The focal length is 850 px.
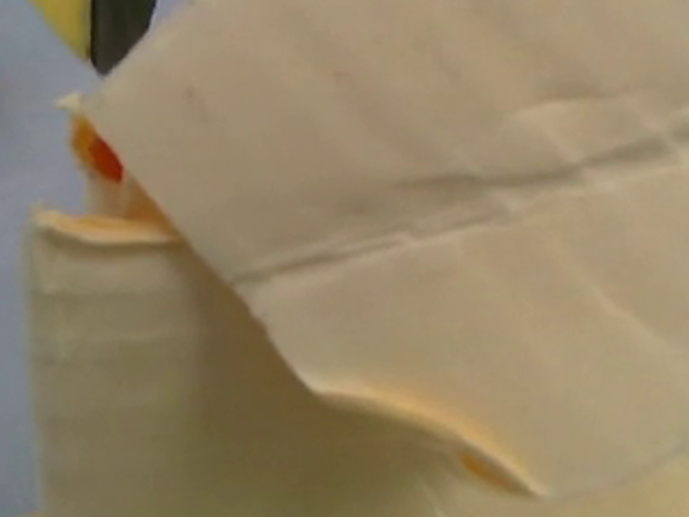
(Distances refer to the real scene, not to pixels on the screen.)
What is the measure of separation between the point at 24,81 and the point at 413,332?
438 millimetres

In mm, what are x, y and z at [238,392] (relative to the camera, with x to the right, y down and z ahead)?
(-6, 8, 51)

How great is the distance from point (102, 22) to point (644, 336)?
0.075 meters

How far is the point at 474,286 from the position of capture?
48 millimetres

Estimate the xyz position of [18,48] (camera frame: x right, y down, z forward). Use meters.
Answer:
(-0.177, -0.114, 0.461)

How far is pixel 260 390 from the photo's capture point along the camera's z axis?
0.168ft

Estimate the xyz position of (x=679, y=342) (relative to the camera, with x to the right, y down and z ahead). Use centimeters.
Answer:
(1.9, 0.5, 4.8)

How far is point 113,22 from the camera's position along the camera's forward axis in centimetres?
10.2

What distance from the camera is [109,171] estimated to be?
5.1 centimetres

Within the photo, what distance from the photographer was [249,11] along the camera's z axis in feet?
0.149

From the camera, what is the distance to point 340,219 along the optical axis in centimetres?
4.8

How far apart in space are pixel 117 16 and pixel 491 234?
71mm

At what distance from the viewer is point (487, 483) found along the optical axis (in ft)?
0.165

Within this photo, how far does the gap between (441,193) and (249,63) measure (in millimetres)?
13

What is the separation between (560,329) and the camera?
48 mm

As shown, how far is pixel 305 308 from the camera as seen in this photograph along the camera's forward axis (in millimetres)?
49
